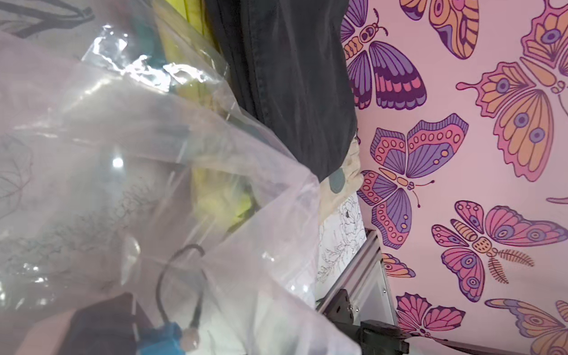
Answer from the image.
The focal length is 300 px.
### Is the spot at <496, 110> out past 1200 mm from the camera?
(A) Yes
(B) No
B

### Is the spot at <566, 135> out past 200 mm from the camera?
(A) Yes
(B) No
A

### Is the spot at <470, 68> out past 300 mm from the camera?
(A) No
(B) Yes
B

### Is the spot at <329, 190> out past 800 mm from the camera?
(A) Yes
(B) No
B

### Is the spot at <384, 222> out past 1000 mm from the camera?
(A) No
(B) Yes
A

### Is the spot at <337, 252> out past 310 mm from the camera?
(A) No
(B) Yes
B

